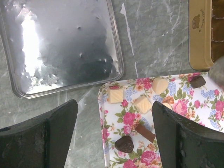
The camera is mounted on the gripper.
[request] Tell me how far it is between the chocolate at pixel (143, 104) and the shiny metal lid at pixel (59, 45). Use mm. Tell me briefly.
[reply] Looks like 179 millimeters.
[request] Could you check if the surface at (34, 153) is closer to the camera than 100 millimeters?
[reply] Yep
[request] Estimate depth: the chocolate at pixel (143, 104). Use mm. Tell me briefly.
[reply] Roughly 270 millimeters.
